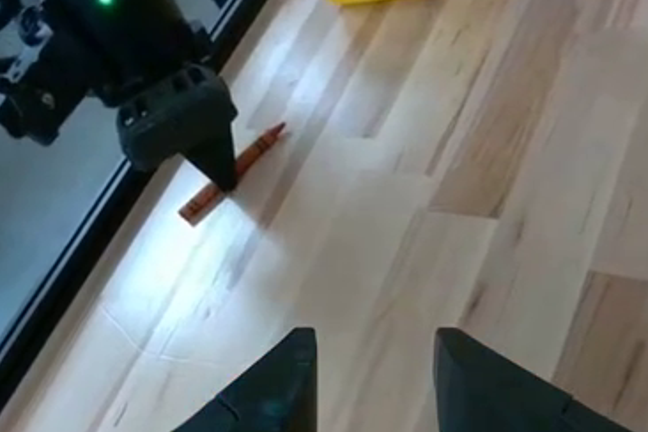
Given the gripper's current pointing direction, how far ahead of the fingertips is the orange crayon at x=202, y=202?
[A] 16.6cm [B] 27.3cm
B
Determine whether the gripper is lined up with the orange crayon at x=202, y=202 to a tolerance of 4.4cm.
[A] No [B] Yes
A
